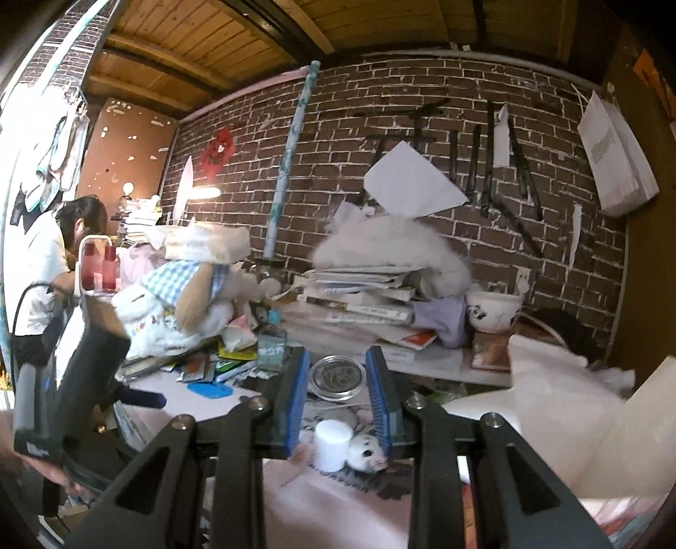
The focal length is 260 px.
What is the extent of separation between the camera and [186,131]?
1.317 metres

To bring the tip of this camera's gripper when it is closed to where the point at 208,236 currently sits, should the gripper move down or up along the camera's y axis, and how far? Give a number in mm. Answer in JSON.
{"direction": "up", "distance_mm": 116}

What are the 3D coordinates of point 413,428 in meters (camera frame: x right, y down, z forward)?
(0.024, 0.045, 0.071)

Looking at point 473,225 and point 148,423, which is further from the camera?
point 473,225

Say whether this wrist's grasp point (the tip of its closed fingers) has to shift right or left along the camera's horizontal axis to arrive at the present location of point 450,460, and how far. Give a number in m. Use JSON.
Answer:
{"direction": "right", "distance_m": 0.028}

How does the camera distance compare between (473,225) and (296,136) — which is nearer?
(473,225)

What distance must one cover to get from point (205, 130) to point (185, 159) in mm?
237

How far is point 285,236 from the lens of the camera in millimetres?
929

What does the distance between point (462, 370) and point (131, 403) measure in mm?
425

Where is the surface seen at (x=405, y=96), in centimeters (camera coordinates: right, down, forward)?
(23.4, -65.7, 69.4)

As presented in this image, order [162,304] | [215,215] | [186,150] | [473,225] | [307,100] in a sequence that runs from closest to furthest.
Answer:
[162,304], [473,225], [307,100], [215,215], [186,150]

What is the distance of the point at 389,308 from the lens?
0.462 meters

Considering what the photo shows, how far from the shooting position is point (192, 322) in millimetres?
337

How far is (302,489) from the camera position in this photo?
0.665 feet

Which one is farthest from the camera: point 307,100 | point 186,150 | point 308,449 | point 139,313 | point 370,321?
point 186,150

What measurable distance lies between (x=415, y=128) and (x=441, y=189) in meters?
0.236

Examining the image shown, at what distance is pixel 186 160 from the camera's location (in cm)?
128.9

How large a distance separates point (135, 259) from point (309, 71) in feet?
3.096

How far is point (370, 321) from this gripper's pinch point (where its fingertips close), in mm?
339

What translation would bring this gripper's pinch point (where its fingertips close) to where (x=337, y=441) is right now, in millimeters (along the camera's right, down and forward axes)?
(-1, 121, 99)

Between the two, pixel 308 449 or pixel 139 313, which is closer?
pixel 308 449

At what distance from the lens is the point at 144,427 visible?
214 millimetres

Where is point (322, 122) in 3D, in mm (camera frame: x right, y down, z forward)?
(-57, -625, 844)

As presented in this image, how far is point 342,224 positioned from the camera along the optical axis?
69.0 cm

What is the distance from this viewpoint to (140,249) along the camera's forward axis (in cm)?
54.9

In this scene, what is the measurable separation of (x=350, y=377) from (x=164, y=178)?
75.56 inches

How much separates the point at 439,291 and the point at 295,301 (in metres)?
0.314
